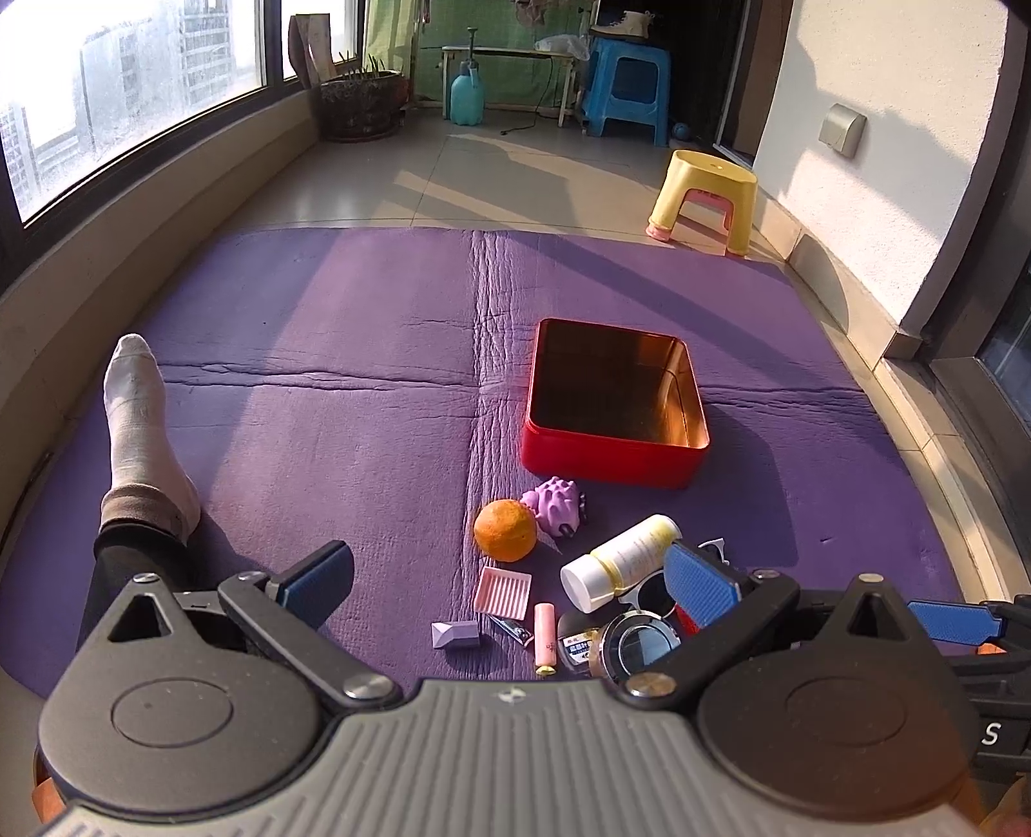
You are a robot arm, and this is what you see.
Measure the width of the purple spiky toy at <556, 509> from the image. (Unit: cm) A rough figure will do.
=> About 5 centimetres.
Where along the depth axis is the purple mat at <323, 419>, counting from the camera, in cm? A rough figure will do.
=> About 52 centimetres.
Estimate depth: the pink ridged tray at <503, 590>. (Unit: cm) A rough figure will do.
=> About 41 centimetres.
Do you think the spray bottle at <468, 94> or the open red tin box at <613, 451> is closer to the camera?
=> The open red tin box.
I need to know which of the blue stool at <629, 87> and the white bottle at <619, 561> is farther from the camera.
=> The blue stool.
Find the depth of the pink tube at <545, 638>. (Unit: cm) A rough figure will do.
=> About 37 centimetres.
